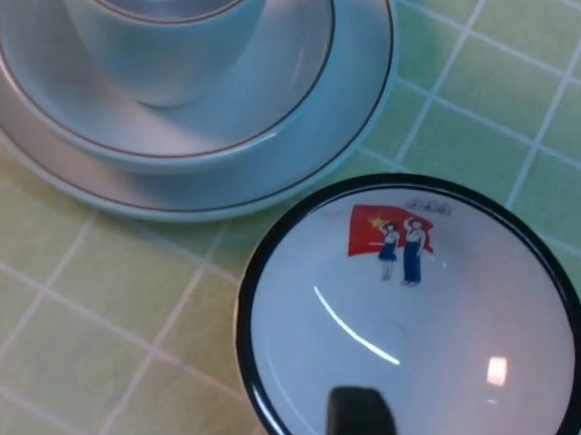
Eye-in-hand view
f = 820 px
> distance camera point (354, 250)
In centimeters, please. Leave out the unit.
29.8
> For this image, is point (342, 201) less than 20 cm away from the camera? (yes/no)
no
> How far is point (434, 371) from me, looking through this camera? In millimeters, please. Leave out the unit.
294
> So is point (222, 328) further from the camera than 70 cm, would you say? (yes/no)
no
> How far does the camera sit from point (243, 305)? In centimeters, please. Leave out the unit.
26.4
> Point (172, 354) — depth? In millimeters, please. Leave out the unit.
304
